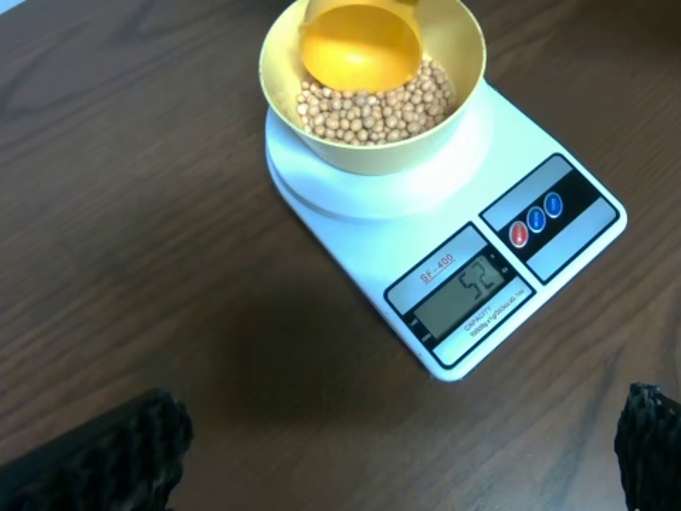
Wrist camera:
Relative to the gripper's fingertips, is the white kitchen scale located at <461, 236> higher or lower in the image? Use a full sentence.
The white kitchen scale located at <461, 236> is higher in the image.

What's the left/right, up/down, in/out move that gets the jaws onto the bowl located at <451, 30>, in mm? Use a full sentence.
In gripper coordinates, the offset from the fingertips to the bowl located at <451, 30> is 26 mm right, 73 mm up and 221 mm forward.

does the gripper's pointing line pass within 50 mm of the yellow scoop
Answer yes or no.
no

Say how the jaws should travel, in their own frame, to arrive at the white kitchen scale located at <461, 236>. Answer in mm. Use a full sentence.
Measured from the fingertips in the gripper frame, the white kitchen scale located at <461, 236> lies 32 mm right, 34 mm down and 173 mm forward.

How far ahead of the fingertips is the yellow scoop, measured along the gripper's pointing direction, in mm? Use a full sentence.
For the fingertips to be even with the yellow scoop, the arm must advance 211 mm.

